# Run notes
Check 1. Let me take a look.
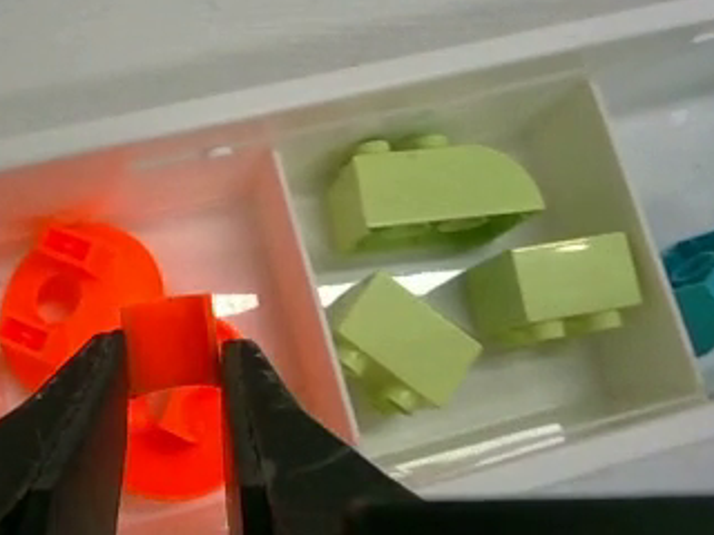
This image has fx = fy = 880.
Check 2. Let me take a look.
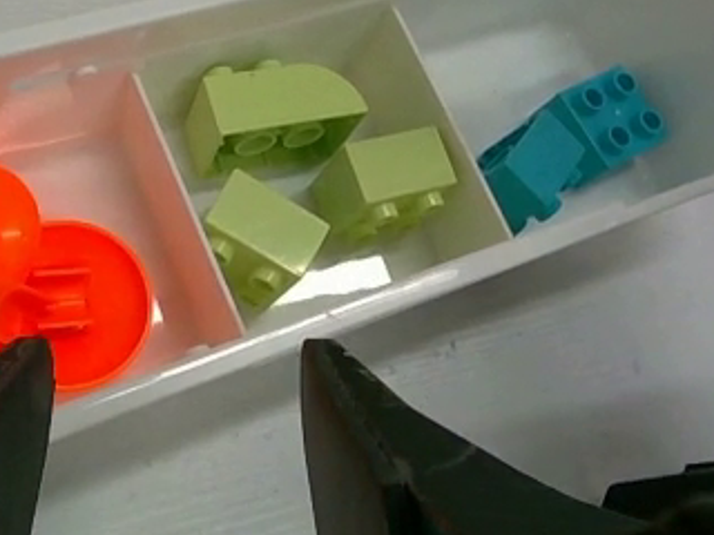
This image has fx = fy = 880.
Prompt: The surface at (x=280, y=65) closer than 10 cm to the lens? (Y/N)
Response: N

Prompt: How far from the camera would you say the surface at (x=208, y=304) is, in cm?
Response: 23.5 cm

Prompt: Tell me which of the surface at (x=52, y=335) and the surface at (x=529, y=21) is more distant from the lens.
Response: the surface at (x=529, y=21)

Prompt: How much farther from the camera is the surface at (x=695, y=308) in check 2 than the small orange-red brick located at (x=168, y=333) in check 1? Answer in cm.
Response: 19.0 cm

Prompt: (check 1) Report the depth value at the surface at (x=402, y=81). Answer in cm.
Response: 20.1 cm

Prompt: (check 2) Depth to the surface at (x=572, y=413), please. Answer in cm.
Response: 30.0 cm

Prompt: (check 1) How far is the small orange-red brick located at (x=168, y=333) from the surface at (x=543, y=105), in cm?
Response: 14.3 cm

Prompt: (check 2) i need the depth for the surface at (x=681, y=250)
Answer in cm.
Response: 33.8 cm

